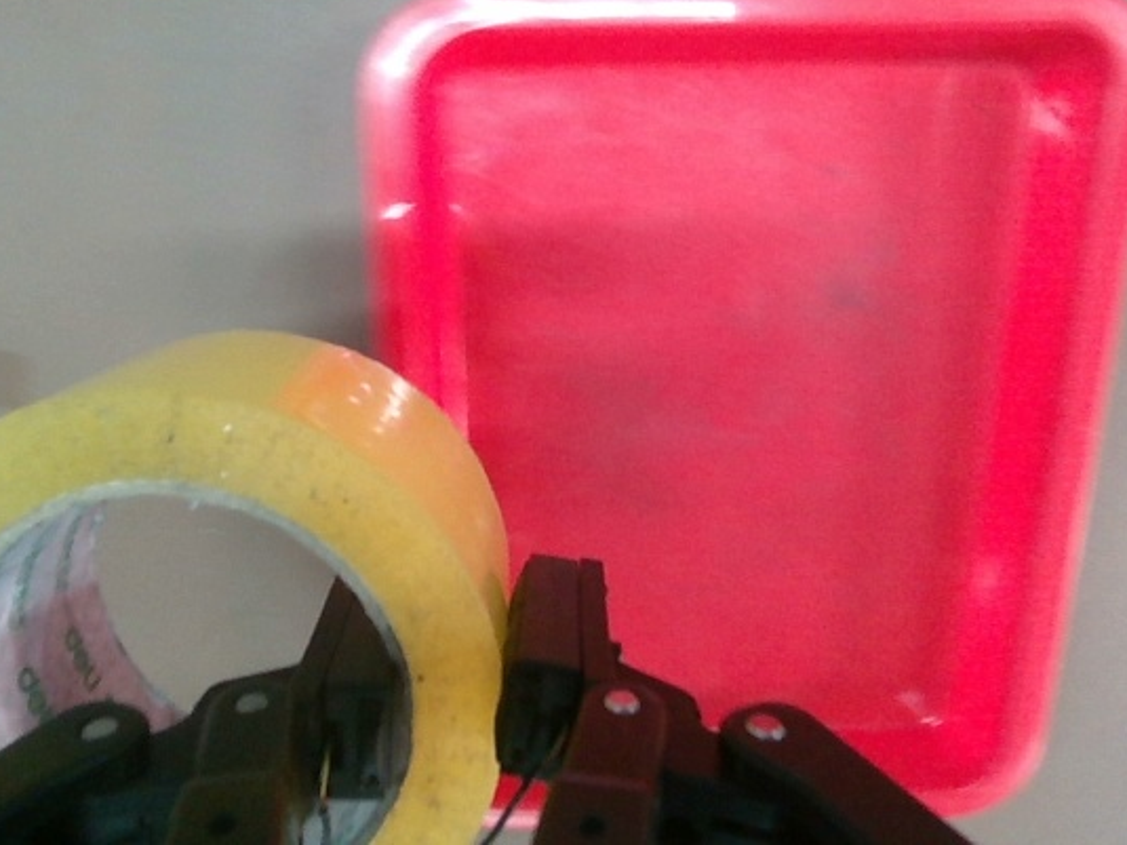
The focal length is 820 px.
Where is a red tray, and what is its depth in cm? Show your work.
Position in the image: (765, 342)
Edges: (374, 286), (1102, 413)
Size in the image = √((1102 − 374)² + (413 − 286)²) = 739 px
Physical size ≈ 27.2 cm
Distance = focal length × physical size ÷ size in the image = 820 × 27.2 ÷ 739 = 30.2 cm
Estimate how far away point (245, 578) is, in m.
0.35
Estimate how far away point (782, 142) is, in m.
0.30
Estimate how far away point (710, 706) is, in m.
0.36
